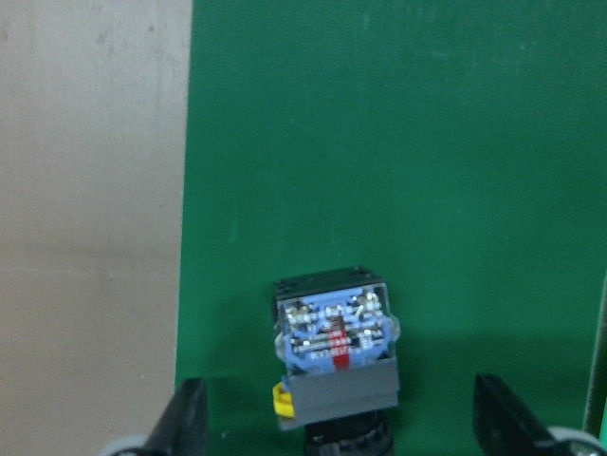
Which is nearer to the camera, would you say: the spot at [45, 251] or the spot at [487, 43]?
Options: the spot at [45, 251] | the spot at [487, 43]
the spot at [487, 43]
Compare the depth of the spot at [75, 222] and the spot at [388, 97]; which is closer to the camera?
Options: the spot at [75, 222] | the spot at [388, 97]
the spot at [388, 97]
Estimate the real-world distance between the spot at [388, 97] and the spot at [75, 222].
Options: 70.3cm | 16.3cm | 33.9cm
16.3cm
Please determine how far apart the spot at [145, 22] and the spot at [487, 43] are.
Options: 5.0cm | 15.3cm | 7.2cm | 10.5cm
15.3cm
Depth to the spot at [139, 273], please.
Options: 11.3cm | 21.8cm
21.8cm
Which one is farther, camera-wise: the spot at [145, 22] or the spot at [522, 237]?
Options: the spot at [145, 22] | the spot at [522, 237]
the spot at [145, 22]
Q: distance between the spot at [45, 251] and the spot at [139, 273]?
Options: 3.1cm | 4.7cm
4.7cm
